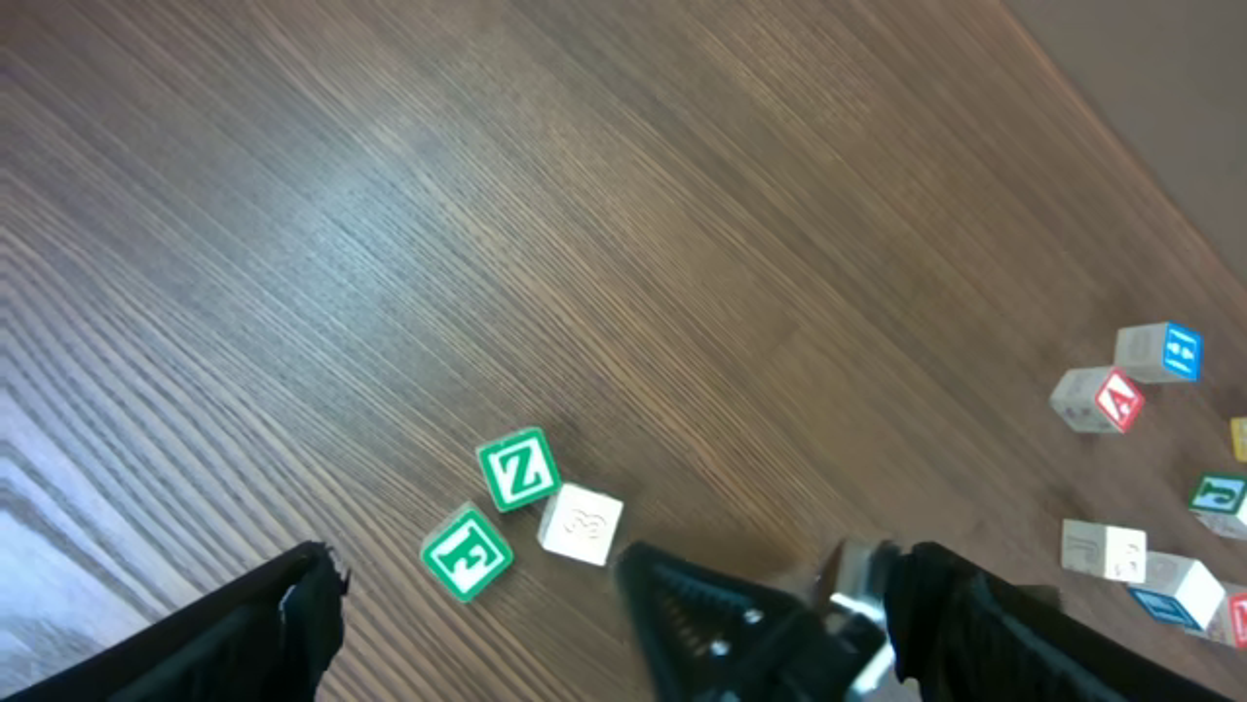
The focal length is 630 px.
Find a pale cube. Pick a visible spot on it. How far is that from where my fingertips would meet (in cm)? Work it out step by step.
Where the fingertips would meet: at (618, 576), depth ≈ 9.5 cm
Pale cube: at (581, 527), depth ≈ 28.4 cm
Ahead = object depth - fingertip depth = 28.4 - 9.5 = 18.9 cm
Right of the fingertips ≈ -1.8 cm
Down from the fingertips ≈ 4.5 cm
Straight-line distance = √(ahead² + right² + down²) = √(18.9² + (-1.8)² + 4.5²) = 19.5 cm
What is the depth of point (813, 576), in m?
0.342
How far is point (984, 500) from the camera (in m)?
0.376
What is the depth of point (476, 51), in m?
0.325
